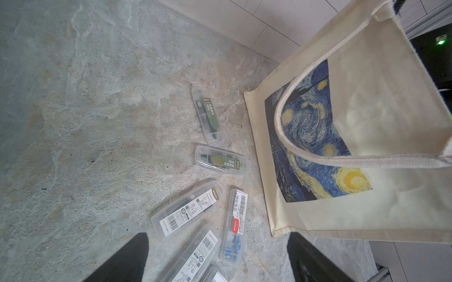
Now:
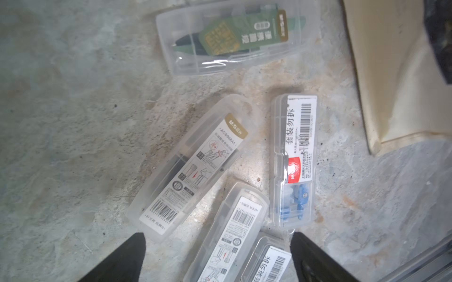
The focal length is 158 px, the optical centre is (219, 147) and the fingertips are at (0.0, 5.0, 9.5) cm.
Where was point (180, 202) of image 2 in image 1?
[181, 220]
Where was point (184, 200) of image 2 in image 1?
[183, 220]
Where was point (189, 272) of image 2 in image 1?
[166, 276]
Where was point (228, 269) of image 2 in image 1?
[191, 279]
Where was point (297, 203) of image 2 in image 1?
[234, 248]
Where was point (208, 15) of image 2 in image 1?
[214, 151]
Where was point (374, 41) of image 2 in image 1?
[267, 182]
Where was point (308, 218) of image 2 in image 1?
[239, 263]
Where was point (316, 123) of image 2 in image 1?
[247, 207]
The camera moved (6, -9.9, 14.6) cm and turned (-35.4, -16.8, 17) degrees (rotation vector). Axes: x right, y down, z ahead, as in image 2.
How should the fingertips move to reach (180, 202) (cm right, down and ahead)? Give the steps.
In image 1: (181, 220)
Lens distortion: small
Corrected for the turn = (181, 220) rotated by (35.4, 16.8, -17) degrees = (237, 118)
Disparity in y = 118 - 202 = -84 px
Pixels from centre = 118 - 147 = -29 px
Depth = (focal length * move down - pixels from centre * move ahead) / disparity = (158 * (-9.9) - (-29) * 14.6) / (-84) = (-1564.2 - (-423.4)) / (-84) = -1140.8 / (-84) = 13.6 cm
Right of the camera ≈ -3.4 cm
Down from the camera ≈ 4.4 cm
Offset = (right, down, depth) - fingertips = (-3.4, 4.4, 13.6) - (0.0, 5.0, 9.5) = (-3.4, -0.6, 4.1) cm
Between the fingers? no
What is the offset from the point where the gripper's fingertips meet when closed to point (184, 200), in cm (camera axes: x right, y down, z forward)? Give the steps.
In image 1: (183, 220)
Lens distortion: small
Corrected for the turn = (183, 220) rotated by (35.4, 16.8, -17) degrees = (238, 118)
Disparity in y = 118 - 200 = -82 px
Pixels from centre = 118 - 147 = -29 px
Depth = (focal length * move down - pixels from centre * move ahead) / disparity = (158 * (-9.9) - (-29) * 14.6) / (-82) = (-1564.2 - (-423.4)) / (-82) = -1140.8 / (-82) = 13.9 cm
Right of the camera ≈ -3.1 cm
Down from the camera ≈ 4.3 cm
Offset = (right, down, depth) - fingertips = (-3.1, 4.3, 13.9) - (0.0, 5.0, 9.5) = (-3.1, -0.7, 4.4) cm
Between the fingers? no
